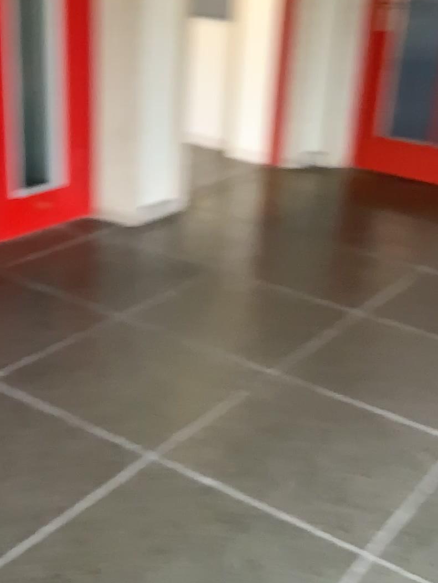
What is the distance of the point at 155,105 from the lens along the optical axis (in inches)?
171

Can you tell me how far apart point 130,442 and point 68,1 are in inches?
97.2

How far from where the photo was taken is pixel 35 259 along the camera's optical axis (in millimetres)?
3905

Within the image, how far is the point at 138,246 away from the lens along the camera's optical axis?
164 inches

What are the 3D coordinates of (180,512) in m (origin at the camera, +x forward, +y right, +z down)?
(2.32, -0.10, 0.58)

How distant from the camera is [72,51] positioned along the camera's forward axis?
4290 millimetres

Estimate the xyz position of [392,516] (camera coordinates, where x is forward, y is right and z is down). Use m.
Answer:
(2.37, 0.46, 0.60)

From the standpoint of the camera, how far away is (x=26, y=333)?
322cm

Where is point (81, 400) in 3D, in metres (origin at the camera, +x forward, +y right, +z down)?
(2.80, -0.43, 0.34)

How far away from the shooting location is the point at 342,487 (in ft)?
8.11

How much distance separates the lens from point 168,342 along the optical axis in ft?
10.6

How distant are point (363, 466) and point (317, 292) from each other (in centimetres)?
130

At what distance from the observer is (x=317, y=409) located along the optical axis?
2860 millimetres

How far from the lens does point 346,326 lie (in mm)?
3470
